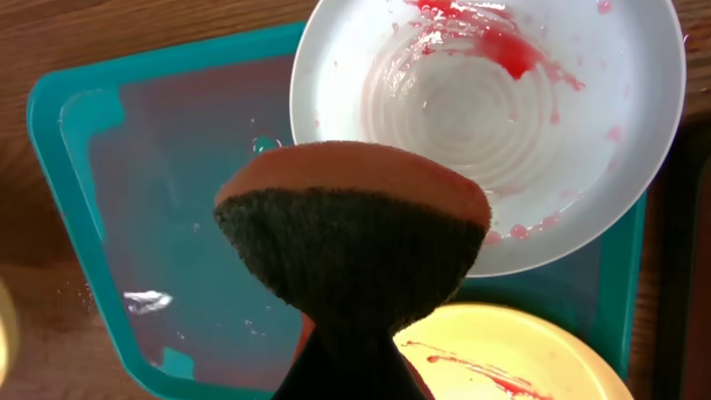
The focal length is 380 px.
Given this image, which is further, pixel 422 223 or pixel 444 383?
pixel 444 383

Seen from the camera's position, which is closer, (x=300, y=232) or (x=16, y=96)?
(x=300, y=232)

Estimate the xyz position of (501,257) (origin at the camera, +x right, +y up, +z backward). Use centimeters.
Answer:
(8.7, -3.4, -22.6)

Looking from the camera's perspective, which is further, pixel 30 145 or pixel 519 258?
pixel 30 145

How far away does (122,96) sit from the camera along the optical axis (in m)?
0.271

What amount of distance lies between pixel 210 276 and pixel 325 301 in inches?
10.38

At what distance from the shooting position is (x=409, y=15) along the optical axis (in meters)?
0.192

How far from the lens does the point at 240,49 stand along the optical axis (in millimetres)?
233

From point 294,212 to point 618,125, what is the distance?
7.43 inches

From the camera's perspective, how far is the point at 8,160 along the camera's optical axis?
0.324 meters

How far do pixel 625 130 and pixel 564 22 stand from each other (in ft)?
0.198

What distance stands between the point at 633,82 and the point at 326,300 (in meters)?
0.187

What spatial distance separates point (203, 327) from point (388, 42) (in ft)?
0.911

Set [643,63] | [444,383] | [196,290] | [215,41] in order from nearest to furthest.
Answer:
1. [643,63]
2. [215,41]
3. [444,383]
4. [196,290]

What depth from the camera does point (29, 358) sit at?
42.1 centimetres

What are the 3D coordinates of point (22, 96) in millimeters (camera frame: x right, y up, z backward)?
(-269, 84, -297)

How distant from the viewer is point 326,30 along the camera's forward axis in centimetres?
19.8

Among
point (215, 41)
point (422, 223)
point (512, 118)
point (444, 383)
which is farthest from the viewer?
point (444, 383)

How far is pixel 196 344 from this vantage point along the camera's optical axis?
33.7 centimetres

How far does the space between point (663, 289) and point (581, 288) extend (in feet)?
0.136

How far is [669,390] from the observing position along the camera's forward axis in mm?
226

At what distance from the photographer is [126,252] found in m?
0.322

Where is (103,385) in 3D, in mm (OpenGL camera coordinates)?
(-274, -202, -402)
